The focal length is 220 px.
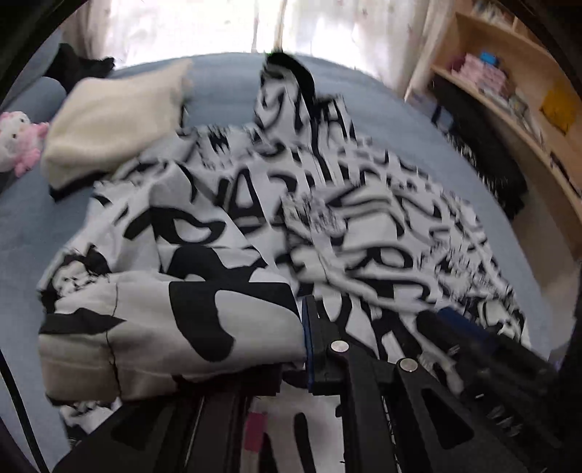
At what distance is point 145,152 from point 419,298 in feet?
1.184

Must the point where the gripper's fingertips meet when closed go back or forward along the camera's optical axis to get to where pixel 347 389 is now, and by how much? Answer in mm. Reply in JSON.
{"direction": "back", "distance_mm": 76}

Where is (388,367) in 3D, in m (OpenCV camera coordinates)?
(0.033, 0.040, 0.062)

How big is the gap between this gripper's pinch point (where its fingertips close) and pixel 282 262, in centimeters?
8.0

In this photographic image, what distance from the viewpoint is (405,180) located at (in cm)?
33.7

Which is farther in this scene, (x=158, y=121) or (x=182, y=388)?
(x=158, y=121)

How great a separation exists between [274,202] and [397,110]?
605mm

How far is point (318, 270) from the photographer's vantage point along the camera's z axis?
0.684 feet

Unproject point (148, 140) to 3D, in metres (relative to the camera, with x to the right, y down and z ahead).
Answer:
(-0.182, -0.138, 0.225)

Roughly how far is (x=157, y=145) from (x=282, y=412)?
31.3 centimetres

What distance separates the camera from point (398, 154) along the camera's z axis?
386 mm

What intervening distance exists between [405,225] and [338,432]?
0.831 ft

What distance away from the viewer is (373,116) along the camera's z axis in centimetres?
46.4

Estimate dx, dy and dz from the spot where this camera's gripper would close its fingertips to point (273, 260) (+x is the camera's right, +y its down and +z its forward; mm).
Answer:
(-14, -22, 77)

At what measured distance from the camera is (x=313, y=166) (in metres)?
0.295

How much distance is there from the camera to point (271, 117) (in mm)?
294

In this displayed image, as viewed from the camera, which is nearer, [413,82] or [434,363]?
[434,363]

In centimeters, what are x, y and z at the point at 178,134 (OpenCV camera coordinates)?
(-14.1, -14.4, 23.6)

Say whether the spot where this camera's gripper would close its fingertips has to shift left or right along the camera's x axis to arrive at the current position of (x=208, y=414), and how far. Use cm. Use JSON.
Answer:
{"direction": "left", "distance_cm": 2.0}

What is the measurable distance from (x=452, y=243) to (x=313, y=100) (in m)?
0.326

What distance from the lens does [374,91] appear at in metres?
0.607

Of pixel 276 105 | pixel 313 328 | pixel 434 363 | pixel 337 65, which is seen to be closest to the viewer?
pixel 313 328

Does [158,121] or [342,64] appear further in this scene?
[342,64]

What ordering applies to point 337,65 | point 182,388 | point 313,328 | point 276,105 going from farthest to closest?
point 337,65
point 276,105
point 313,328
point 182,388

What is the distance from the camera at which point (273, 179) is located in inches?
10.32

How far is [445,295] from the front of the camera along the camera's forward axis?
0.209 m

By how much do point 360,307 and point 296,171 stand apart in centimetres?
18.7
